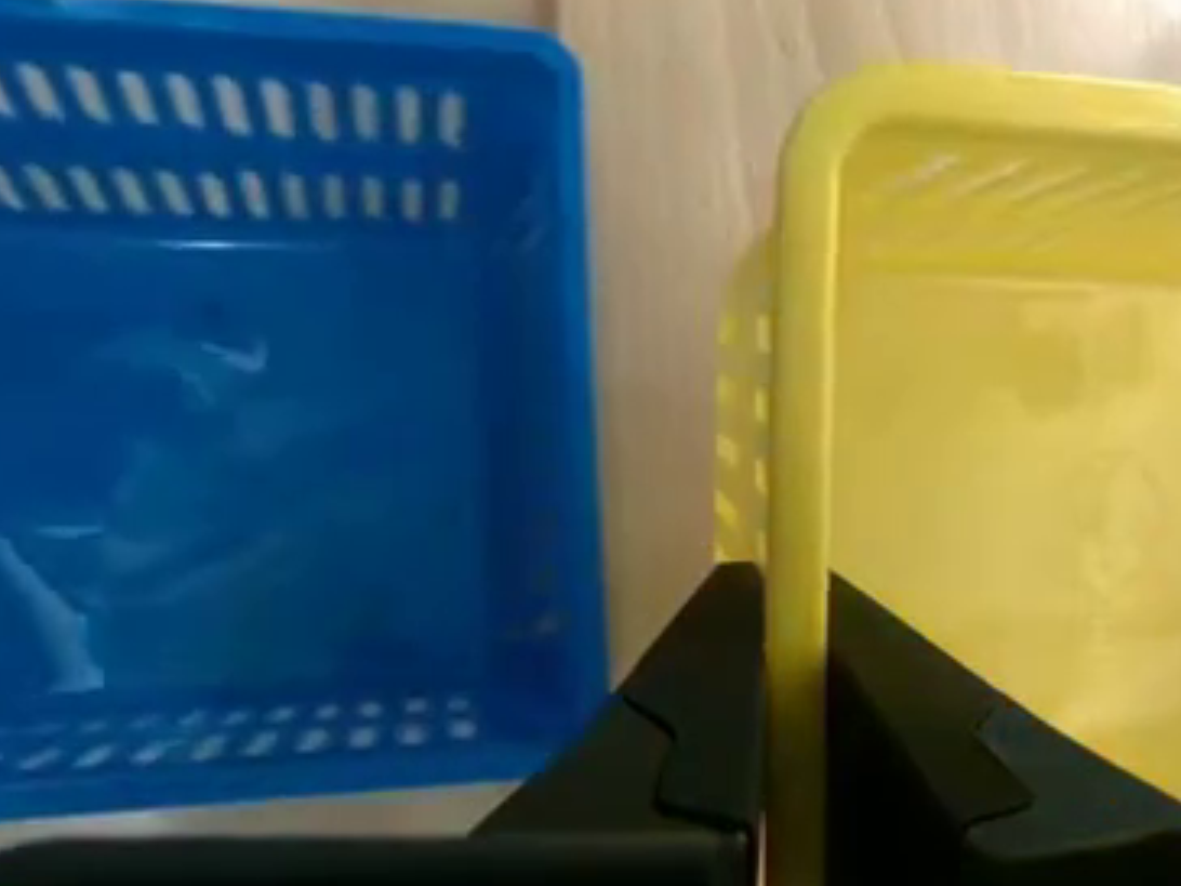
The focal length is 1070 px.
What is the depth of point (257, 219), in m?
0.191
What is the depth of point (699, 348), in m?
0.212
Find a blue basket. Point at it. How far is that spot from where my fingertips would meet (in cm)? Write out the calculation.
Where the fingertips would meet: pixel (794, 624), depth ~ 10.9 cm
Blue basket: pixel (134, 514), depth ~ 18.2 cm
Ahead = object depth - fingertip depth = 18.2 - 10.9 = 7.3 cm
Right of the fingertips ~ -10.6 cm
Down from the fingertips ~ -0.6 cm
Distance = sqrt(ahead**2 + right**2 + down**2) = sqrt(7.3**2 + (-10.6)**2 + (-0.6)**2) = 12.9 cm
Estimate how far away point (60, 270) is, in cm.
18.7
